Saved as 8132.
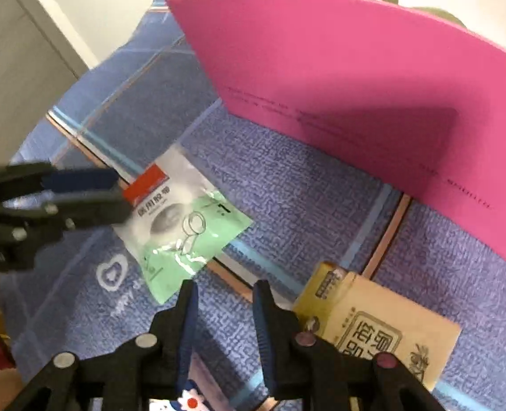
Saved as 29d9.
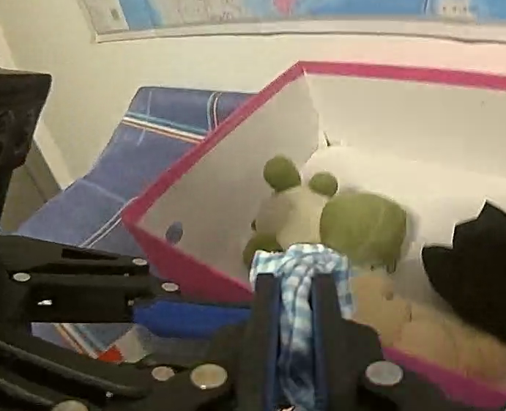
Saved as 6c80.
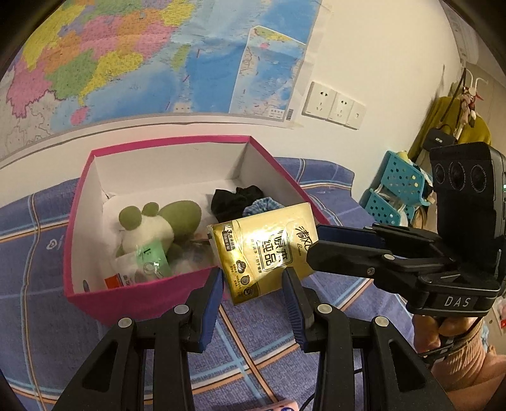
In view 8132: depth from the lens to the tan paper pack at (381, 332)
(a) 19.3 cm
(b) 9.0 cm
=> b
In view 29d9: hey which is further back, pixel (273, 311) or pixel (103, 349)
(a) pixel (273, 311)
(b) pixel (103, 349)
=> b
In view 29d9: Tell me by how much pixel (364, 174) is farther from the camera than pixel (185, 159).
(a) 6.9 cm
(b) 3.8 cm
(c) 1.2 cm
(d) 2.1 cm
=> a
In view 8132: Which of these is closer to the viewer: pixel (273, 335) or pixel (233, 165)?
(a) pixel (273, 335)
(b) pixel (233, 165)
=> a
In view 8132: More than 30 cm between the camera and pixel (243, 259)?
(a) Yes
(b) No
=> b
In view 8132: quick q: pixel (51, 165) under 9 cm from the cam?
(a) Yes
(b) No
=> b
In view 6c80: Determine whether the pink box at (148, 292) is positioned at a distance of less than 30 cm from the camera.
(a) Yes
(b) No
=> a
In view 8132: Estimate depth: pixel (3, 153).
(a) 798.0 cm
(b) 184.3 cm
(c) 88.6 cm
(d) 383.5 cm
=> c
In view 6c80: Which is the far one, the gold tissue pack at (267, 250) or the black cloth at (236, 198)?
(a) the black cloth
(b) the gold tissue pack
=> a
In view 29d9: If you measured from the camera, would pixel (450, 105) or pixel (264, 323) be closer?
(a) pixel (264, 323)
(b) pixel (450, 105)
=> a
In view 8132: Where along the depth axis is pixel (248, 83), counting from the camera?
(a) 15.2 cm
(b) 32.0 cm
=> a
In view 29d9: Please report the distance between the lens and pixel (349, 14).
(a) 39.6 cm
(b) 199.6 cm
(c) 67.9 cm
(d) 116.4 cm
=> a
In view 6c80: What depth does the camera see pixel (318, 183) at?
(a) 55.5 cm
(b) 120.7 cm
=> a
